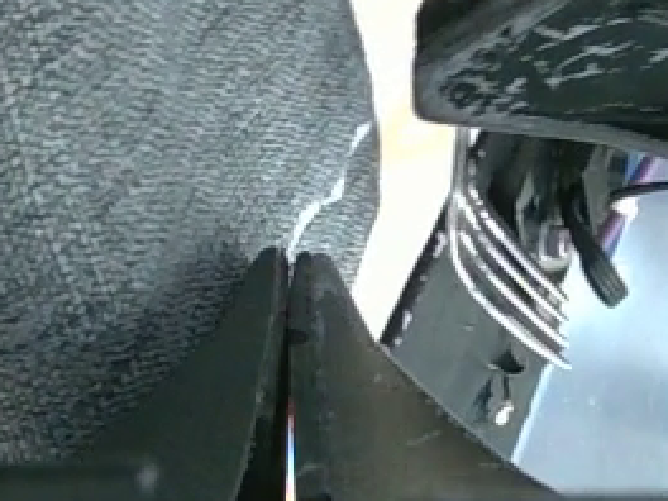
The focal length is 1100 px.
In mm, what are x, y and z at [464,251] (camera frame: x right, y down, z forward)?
(35, 0, 296)

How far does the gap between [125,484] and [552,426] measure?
389mm

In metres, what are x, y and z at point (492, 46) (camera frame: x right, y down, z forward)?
(0.022, -0.029, 0.152)

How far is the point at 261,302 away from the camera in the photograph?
0.403 ft

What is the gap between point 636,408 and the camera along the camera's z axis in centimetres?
57.3

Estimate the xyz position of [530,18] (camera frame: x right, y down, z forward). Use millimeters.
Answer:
(27, -32, 148)

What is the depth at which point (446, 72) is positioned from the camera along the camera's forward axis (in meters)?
0.16

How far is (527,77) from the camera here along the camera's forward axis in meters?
0.16

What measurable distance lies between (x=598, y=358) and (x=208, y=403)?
0.39m

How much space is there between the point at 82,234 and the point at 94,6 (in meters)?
0.02

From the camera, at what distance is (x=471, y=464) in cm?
8.5

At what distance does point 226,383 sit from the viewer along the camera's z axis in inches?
3.90

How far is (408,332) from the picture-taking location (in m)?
0.27

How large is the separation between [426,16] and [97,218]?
0.245ft

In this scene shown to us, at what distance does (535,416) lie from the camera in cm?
38.6

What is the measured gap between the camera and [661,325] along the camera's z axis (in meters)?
0.59
